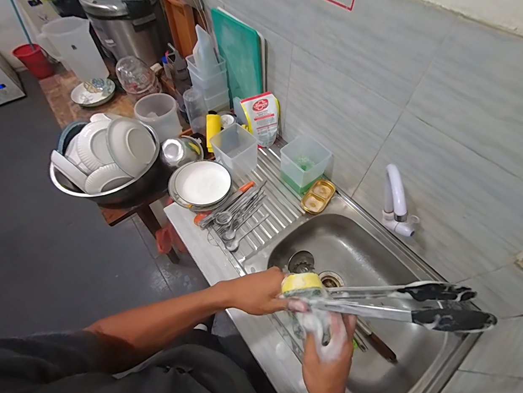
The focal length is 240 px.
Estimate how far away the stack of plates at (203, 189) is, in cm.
87.4
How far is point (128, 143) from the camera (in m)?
0.824
